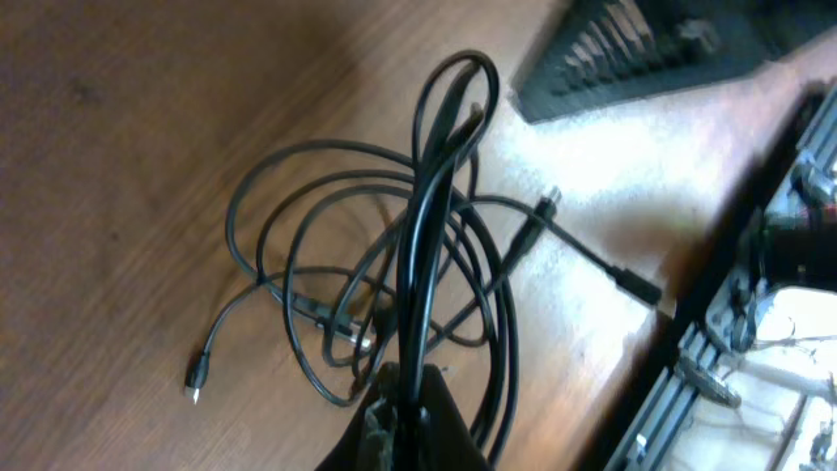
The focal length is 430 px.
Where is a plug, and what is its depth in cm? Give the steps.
Location: (199, 370)
Edges: (189, 395), (206, 353)
Apparent span = √((206 - 189)² + (395 - 353)²) = 45 px
Actual span ≈ 2.7 cm
Distance = focal length × actual span / apparent span = 430 × 2.7 / 45 = 25.8 cm
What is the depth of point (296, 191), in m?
0.254
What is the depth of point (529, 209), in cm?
31.7
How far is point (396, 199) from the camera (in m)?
0.278
